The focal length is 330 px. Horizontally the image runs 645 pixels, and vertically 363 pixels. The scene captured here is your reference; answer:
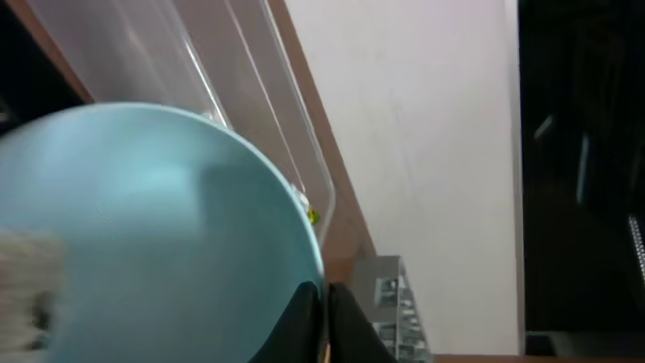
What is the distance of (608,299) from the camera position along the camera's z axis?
5.085ft

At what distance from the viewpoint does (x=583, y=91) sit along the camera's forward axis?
3.786 ft

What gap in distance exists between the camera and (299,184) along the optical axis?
0.37 meters

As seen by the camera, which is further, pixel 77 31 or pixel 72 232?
pixel 77 31

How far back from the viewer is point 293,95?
0.32 metres

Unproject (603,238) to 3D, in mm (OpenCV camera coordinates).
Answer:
(1206, 246, 1402)

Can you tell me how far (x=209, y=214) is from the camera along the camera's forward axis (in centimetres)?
12.8

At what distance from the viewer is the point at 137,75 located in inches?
10.28

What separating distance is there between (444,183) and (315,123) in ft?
1.09

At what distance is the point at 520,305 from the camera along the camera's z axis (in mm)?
948

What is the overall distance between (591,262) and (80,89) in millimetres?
1909

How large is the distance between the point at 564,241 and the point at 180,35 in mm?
1712

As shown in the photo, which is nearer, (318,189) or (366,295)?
(318,189)

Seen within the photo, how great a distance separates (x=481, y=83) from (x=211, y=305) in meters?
0.62

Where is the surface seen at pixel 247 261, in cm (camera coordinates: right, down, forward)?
(-3.0, 3.1, 12.6)

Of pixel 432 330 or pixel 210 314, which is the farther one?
pixel 432 330

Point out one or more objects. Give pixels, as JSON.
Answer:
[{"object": "clear tub wall", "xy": [252, 91]}, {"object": "cup", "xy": [151, 232]}]

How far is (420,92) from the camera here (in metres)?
0.63
